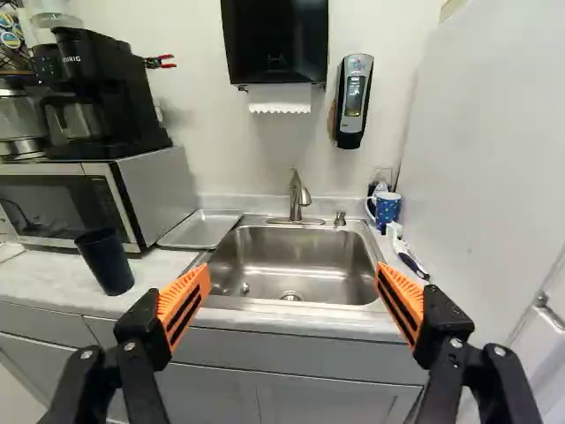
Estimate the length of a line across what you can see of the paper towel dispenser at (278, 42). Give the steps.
Physical size: about 28.7 cm
Endpoints: (224, 42), (327, 42)
Apparent size = 327 - 224 = 103 px
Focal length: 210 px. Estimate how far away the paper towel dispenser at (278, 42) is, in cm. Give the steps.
Distance = focal length * physical size / apparent size = 210 * 28.7 / 103 = 58.5 cm
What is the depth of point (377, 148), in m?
0.86
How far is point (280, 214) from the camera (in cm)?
100.8
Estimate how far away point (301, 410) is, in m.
0.64
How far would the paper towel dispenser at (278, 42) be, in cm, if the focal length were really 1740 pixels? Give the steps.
Distance = focal length * physical size / apparent size = 1740 * 28.7 / 103 = 484.8 cm
